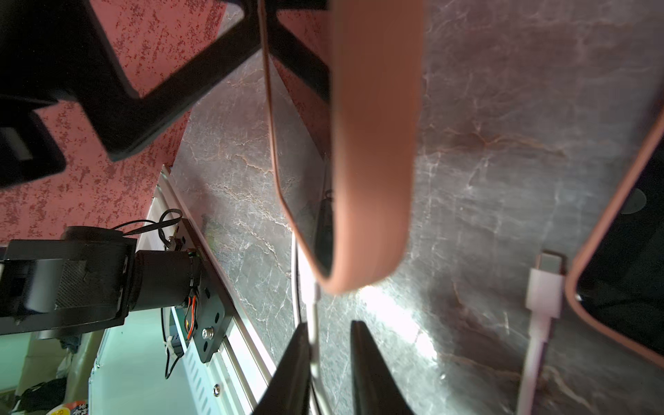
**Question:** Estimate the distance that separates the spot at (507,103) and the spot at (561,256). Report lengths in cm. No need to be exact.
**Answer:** 7

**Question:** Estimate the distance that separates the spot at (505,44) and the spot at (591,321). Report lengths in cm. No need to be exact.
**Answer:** 13

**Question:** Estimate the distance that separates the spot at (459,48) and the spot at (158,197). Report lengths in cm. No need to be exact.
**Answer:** 57

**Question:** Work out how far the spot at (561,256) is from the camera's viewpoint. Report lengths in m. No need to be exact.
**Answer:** 0.10

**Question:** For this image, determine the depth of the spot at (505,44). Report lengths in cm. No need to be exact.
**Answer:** 12

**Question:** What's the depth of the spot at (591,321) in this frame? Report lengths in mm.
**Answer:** 85

